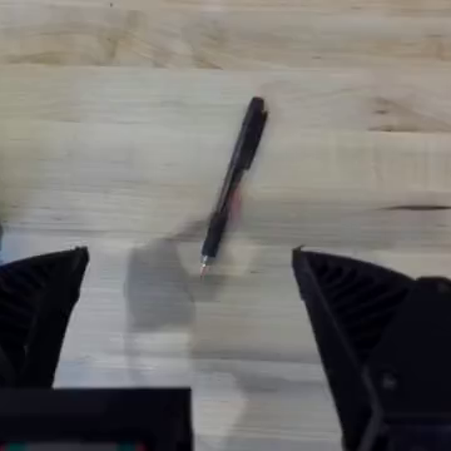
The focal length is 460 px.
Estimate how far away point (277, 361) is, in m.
0.353
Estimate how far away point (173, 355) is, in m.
0.355
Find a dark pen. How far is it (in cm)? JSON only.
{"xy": [253, 120], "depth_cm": 35.2}
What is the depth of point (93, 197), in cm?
36.3
